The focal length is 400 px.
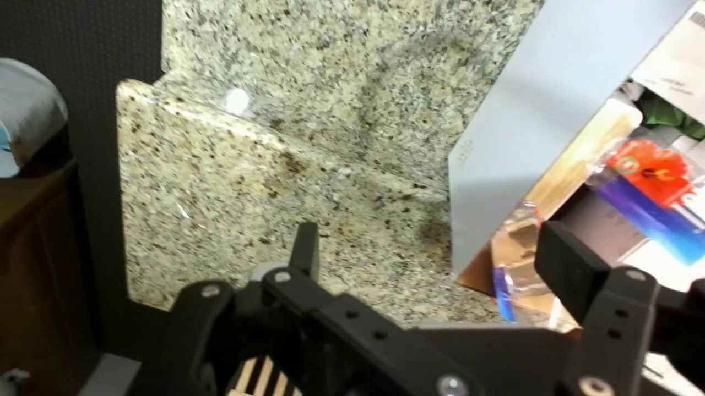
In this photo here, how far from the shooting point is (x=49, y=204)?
178.1cm

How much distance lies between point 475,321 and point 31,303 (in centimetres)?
209.0

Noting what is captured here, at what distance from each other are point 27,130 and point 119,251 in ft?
3.068

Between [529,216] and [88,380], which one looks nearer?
[529,216]

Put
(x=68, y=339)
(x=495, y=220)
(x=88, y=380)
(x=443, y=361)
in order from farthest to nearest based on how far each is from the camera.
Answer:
1. (x=88, y=380)
2. (x=68, y=339)
3. (x=495, y=220)
4. (x=443, y=361)

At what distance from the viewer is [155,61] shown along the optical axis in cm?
154.4

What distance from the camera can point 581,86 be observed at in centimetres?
32.2

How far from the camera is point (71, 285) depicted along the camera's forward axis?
2.157m

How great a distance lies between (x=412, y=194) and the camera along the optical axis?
21.49 inches

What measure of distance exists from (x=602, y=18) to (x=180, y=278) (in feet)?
2.342

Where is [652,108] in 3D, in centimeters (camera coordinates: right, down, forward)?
(30.3, -9.3, 41.3)

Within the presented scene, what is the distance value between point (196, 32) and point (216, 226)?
0.936 ft

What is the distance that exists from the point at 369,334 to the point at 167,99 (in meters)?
0.524

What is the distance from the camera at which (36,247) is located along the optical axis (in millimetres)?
1771

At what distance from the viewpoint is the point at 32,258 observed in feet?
5.807

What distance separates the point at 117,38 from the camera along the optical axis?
4.955ft

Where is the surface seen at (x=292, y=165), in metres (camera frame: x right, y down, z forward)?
(-0.085, -0.045, 0.544)

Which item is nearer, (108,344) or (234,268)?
(234,268)

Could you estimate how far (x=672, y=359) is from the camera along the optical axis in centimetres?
11.6

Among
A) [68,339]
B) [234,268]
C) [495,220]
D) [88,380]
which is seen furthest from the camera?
[88,380]

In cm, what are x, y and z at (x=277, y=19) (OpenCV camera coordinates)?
(-10.5, -24.2, 54.4)

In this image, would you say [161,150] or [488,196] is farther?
[161,150]

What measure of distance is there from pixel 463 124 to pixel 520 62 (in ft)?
0.427
